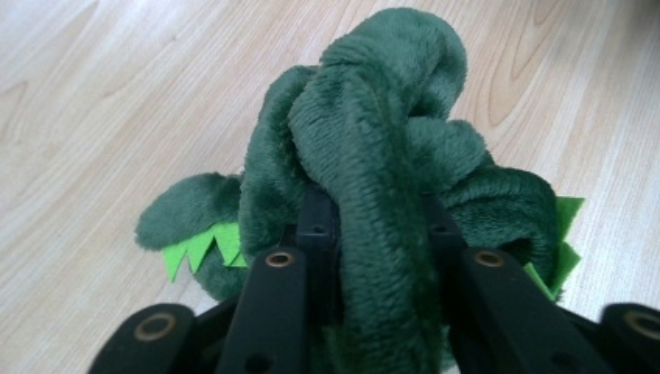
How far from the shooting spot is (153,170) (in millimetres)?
200

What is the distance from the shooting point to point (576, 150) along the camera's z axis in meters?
0.211

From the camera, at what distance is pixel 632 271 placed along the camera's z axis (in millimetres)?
193

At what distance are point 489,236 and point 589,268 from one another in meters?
0.143

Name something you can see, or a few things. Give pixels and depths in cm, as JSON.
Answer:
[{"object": "plush", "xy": [374, 156], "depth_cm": 8.0}]

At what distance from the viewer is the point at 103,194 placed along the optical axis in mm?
196

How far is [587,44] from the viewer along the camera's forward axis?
23.1 cm

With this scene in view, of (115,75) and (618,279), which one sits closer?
(618,279)

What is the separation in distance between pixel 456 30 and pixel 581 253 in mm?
162

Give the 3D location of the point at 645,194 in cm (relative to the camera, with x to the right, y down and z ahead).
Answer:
(19.3, 0.4, 20.5)

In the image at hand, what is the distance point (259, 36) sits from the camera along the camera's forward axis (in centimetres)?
22.5

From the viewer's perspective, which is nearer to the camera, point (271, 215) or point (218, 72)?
point (271, 215)

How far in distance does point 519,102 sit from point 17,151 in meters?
0.312

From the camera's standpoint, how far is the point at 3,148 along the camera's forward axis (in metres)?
0.201

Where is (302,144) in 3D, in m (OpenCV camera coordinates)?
(-0.008, -0.012, 0.094)

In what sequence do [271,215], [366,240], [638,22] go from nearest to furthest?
[366,240] < [271,215] < [638,22]

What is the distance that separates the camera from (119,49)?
0.220m

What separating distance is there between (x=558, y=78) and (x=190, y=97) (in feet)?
0.790
